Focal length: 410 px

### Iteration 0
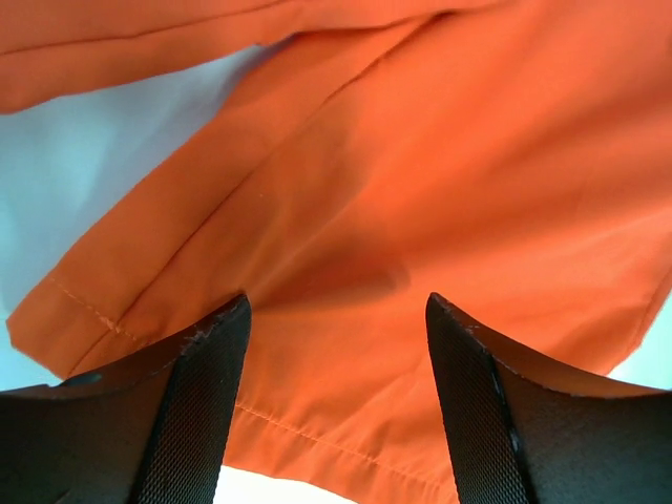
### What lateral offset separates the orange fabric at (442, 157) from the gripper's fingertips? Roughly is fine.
right: 44 mm


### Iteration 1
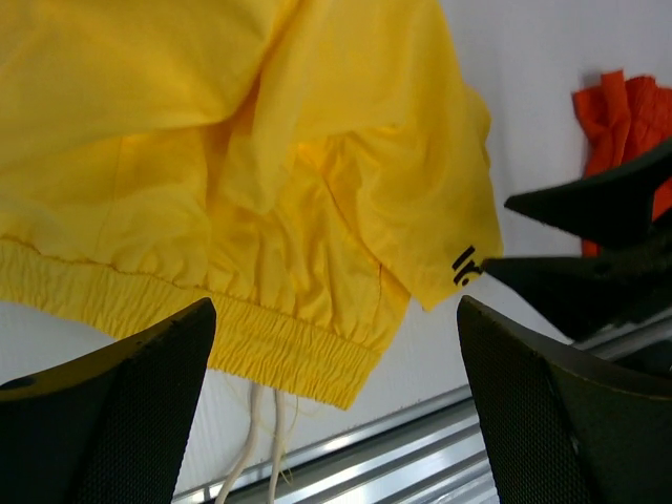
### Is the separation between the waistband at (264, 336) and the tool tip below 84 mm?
no

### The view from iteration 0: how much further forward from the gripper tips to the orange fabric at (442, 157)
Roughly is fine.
approximately 54 mm


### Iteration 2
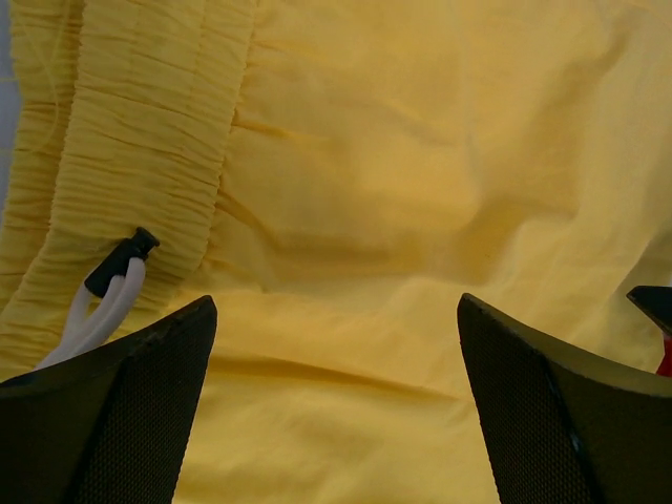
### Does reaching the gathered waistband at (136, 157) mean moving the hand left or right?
left

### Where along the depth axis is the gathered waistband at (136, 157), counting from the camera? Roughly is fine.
approximately 138 mm

